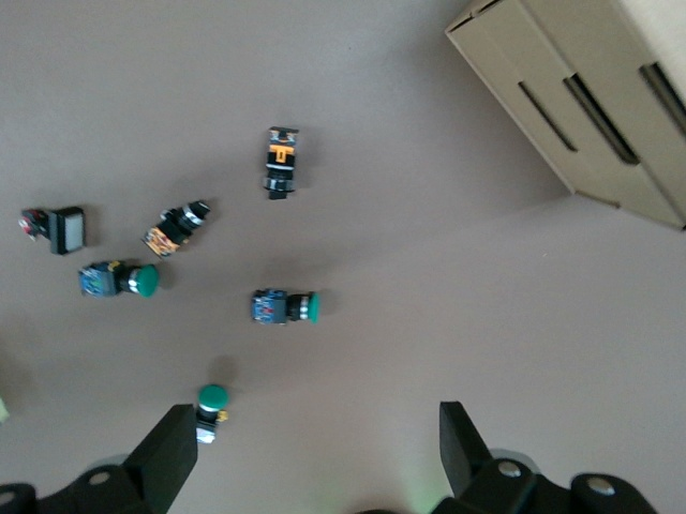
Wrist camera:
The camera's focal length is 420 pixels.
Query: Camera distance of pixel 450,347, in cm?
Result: 56.2 centimetres
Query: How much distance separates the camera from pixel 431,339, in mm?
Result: 557 millimetres
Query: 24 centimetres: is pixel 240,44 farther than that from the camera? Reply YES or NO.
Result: YES
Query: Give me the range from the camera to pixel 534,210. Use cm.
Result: 50.0 centimetres
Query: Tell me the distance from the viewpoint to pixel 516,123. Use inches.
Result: 18.3 inches
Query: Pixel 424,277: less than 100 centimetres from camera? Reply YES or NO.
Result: YES
